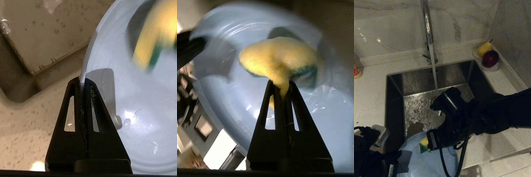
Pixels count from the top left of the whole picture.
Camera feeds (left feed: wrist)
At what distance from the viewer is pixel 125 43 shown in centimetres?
14.3

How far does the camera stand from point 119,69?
0.481 ft

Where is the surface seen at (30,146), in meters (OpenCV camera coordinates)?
(-0.062, 0.061, 0.161)

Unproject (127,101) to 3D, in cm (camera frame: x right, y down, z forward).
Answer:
(3.6, 1.2, 15.8)

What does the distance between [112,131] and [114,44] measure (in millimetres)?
79

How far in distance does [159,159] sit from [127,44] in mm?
122

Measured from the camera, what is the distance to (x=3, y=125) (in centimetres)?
15.1

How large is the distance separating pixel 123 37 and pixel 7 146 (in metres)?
0.152

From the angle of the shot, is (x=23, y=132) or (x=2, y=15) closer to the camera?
(x=23, y=132)

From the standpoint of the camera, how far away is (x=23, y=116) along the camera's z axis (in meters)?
0.157

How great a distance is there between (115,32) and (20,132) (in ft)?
0.432

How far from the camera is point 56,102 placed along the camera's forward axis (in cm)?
16.6

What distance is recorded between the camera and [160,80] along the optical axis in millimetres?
169

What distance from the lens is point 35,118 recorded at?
0.528 feet

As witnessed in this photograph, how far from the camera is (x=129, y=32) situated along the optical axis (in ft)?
0.462

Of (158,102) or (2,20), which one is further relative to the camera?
(2,20)

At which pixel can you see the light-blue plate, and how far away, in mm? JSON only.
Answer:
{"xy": [152, 110], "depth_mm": 173}
